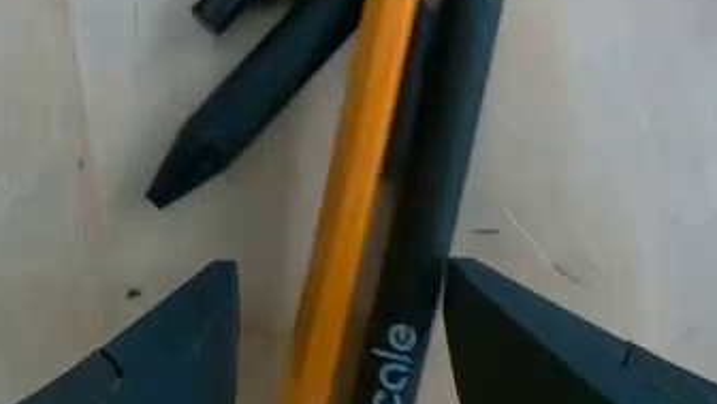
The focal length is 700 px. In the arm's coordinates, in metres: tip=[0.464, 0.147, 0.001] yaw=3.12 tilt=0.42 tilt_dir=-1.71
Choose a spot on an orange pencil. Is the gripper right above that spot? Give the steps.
Orange pencil: pixel (355, 182)
Where the gripper would land: (356, 300)
Gap right in the picture: about -0.001 m
Gap up in the picture: about 0.018 m
Picture right, in the arm's axes = (cos(yaw), sin(yaw)) = (cos(3.12), sin(3.12)) = (-1.000, 0.022)
Picture up, in the arm's axes = (-sin(yaw), cos(yaw)) = (-0.022, -1.000)
Move = gap right * picture right + gap up * picture up = -0.001 * (-1.000, 0.022) + 0.018 * (-0.022, -1.000) = (0.001, -0.018) m
Goal = tip + move = (0.464, 0.147) + (0.001, -0.018) = (0.465, 0.129) m
Distance to move = sqrt(0.001^2 + (-0.018)^2) = 0.018 m
Lined up (within 0.02 m)? 0.018 < 0.02, so yes
